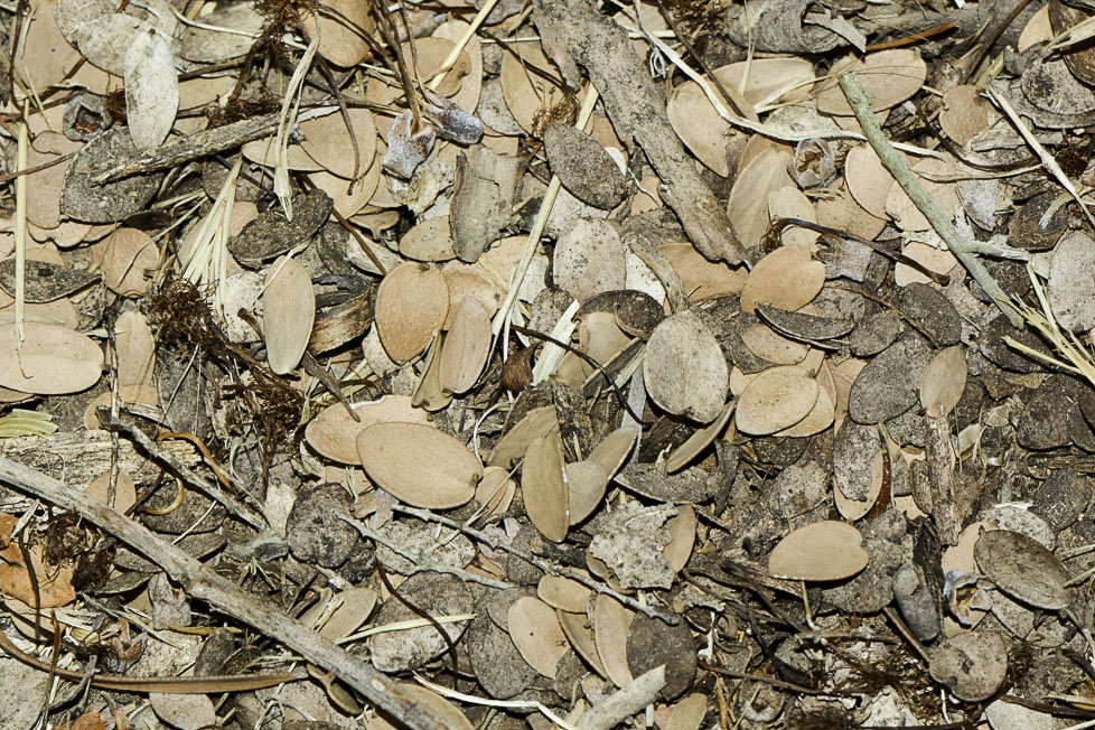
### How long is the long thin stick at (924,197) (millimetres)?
41 millimeters

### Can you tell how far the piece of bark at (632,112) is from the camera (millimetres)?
176 millimeters

